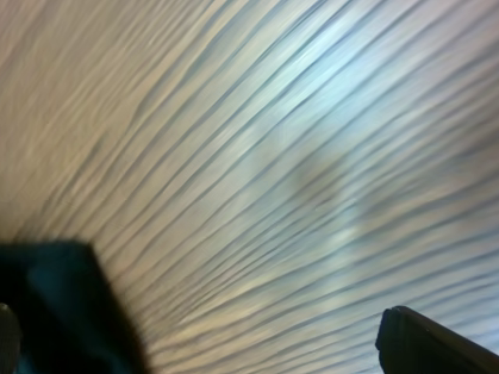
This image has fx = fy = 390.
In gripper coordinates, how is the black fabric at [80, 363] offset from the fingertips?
Left 81 mm, down 150 mm, forward 116 mm.
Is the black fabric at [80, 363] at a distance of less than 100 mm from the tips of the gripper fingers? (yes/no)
No.
